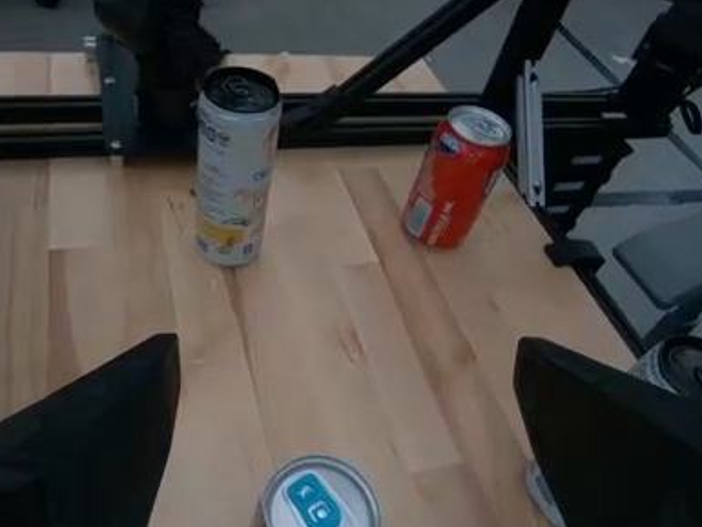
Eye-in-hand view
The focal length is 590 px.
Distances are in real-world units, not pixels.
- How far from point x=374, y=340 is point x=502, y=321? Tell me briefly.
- approx 0.122 meters
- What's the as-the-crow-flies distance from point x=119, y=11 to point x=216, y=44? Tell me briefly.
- About 0.087 meters.
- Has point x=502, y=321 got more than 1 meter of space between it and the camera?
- no
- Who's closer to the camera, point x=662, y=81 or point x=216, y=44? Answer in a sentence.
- Point x=216, y=44 is nearer.
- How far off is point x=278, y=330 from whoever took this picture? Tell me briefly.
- Maybe 0.464 meters.
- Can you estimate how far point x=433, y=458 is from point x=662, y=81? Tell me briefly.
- Looks like 0.587 meters.
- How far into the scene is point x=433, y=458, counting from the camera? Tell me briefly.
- Roughly 0.421 meters from the viewpoint.
